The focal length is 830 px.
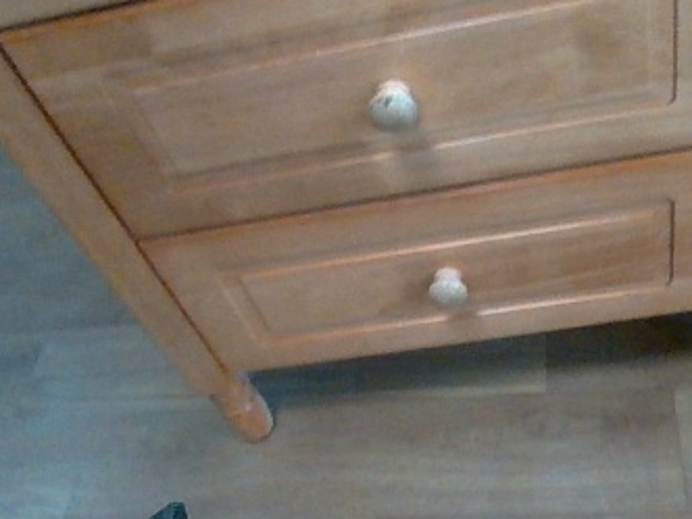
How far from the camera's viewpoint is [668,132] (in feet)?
1.468

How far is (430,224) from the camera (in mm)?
513

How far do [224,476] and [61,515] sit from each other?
15.0cm

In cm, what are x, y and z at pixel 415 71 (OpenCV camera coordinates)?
(3.7, -9.5, 43.4)

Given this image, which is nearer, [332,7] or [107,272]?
[332,7]

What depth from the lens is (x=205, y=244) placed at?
54.0 centimetres

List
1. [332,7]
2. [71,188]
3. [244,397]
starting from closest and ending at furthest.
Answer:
[332,7] < [71,188] < [244,397]

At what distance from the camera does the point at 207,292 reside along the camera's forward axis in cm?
57.5

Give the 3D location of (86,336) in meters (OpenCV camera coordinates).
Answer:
(-0.265, 0.081, 0.888)

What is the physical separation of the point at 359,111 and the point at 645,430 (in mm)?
353

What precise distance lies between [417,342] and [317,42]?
0.254 metres

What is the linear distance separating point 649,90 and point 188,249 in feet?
0.965

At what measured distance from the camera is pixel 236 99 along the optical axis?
0.456 meters

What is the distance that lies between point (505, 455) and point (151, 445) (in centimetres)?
32.3

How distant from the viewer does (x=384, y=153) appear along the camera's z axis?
475 mm

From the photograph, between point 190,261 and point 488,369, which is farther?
point 488,369

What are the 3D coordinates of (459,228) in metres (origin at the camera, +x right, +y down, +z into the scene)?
(0.071, -0.019, 0.513)

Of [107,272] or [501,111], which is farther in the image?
[107,272]

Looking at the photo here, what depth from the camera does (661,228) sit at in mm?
502

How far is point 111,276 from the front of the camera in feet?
1.854

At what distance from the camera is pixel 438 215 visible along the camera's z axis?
1.662 feet

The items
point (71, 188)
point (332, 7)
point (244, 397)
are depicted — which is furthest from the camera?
point (244, 397)

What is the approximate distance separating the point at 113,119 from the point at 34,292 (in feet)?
1.790
